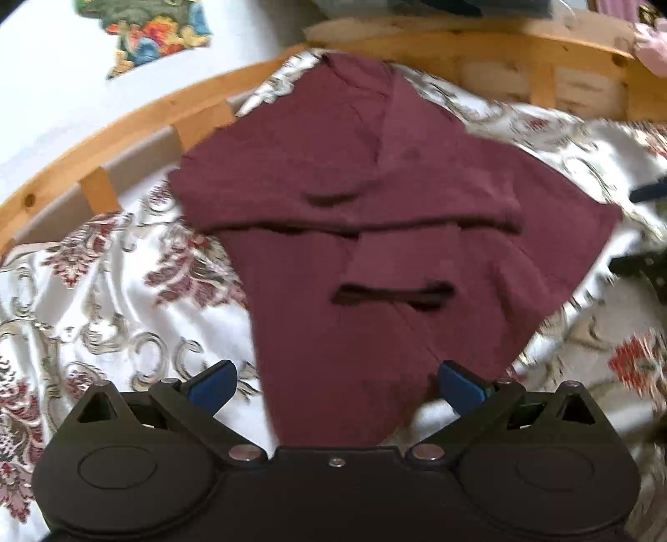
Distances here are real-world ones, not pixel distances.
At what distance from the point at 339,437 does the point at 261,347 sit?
91 millimetres

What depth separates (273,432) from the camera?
17.8 centimetres

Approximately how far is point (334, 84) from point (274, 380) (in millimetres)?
444

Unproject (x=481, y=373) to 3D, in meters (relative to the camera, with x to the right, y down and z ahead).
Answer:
(0.091, 0.055, 0.178)

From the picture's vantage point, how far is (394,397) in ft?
0.568

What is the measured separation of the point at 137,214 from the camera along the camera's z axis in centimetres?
35.7

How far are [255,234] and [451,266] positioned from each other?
180 mm

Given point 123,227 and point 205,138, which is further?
point 205,138

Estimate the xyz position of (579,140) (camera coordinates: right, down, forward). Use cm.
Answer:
(29.5, -17.9, 26.4)

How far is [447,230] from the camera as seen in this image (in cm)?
26.4

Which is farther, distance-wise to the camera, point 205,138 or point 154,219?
point 205,138

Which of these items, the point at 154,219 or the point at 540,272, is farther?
the point at 154,219

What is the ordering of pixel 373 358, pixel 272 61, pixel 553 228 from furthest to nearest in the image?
pixel 272 61
pixel 553 228
pixel 373 358

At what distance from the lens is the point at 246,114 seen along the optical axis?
44.3 centimetres

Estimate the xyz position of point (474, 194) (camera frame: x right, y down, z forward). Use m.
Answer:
(0.134, -0.090, 0.277)

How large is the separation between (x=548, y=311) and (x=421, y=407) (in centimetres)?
12.1

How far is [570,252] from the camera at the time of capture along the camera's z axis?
0.222m

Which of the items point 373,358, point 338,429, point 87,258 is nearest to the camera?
point 338,429

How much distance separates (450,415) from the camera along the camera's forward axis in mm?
162

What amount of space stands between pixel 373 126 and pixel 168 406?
0.408 m

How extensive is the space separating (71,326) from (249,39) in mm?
653

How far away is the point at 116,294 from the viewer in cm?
27.1

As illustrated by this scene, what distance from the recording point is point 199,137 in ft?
1.525
